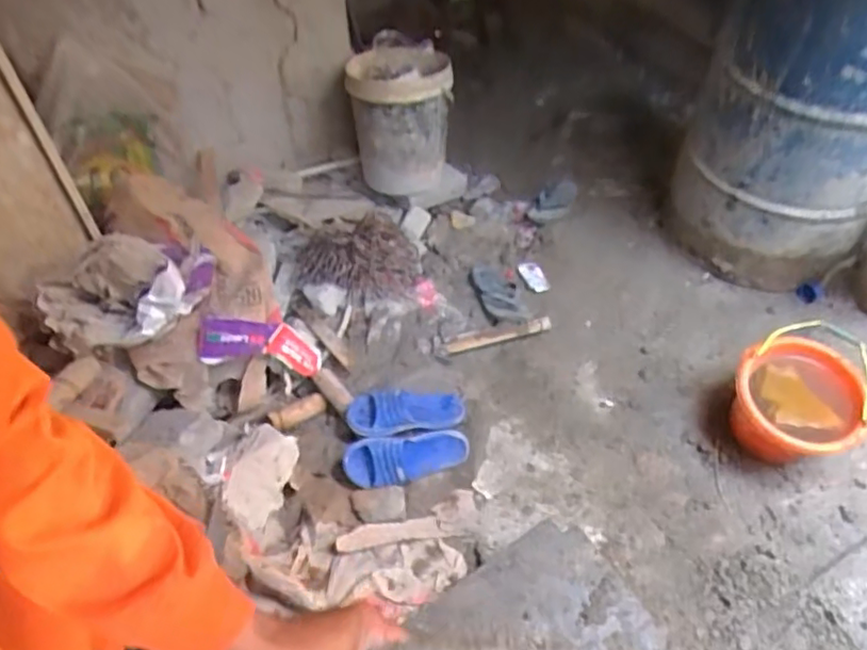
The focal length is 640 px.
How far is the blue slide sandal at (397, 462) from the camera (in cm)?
145.8
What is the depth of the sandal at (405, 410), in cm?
152.7
